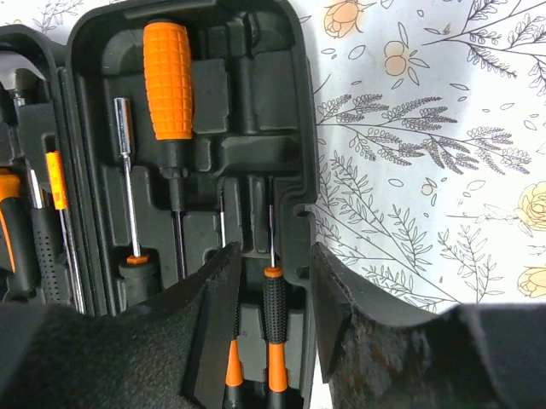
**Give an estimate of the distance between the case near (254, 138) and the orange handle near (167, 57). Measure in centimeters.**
Somewhere around 6.1 cm.

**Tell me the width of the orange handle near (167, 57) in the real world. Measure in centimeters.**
Just about 2.4 cm.

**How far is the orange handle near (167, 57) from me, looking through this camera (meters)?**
About 0.173 m from the camera.

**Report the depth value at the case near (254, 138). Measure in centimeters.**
Depth: 18.3 cm.

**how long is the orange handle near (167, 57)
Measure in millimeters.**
Maybe 60 mm.

